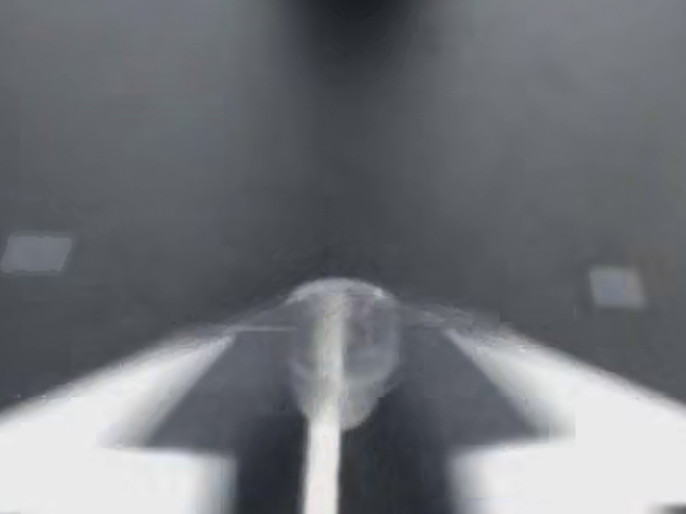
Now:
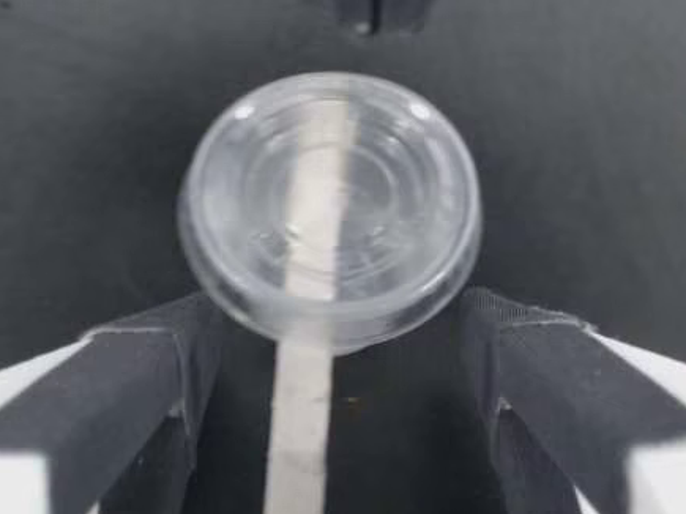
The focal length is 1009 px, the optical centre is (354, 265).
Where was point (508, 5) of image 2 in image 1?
[435, 254]
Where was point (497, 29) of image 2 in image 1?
[429, 267]
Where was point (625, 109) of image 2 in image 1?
[499, 308]
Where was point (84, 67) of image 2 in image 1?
[204, 287]
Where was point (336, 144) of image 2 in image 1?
[341, 314]
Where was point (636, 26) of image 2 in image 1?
[506, 264]
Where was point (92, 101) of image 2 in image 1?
[209, 305]
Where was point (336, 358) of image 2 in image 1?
[342, 431]
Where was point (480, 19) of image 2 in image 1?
[419, 262]
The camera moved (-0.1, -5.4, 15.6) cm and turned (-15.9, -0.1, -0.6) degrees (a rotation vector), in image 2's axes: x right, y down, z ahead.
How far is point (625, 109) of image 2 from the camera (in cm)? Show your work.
Same point in image 1: (499, 308)
Lens distortion: small
Corrected for the turn = (499, 308) rotated by (15.9, 0.1, 0.6) degrees = (506, 25)
Parallax in x = 506 - 625 = -119 px
Pixels from centre = 506 - 354 = 152 px
Depth = (focal length · move right - pixels from centre · move ahead) / parallax = (1009 · (-0.1) - 152 · 15.6) / (-119) = (-100.9 - 2371.2) / (-119) = -2472.1 / (-119) = 20.8 cm
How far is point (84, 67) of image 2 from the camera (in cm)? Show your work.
Same point in image 1: (204, 287)
Lens distortion: small
Corrected for the turn = (204, 287) rotated by (15.9, 0.1, 0.6) degrees = (202, 0)
Parallax in x = 202 - 84 = 118 px
Pixels from centre = 202 - 354 = -152 px
Depth = (focal length · move right - pixels from centre · move ahead) / parallax = (1009 · (-0.1) - (-152) · 15.6) / 118 = (-100.9 - (-2371.2)) / 118 = 2270.3 / 118 = 19.2 cm
